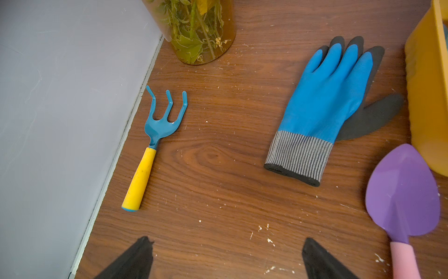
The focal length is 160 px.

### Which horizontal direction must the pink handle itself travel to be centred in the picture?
Left.

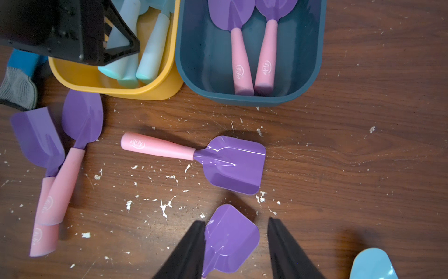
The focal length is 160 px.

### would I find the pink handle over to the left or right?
Left.

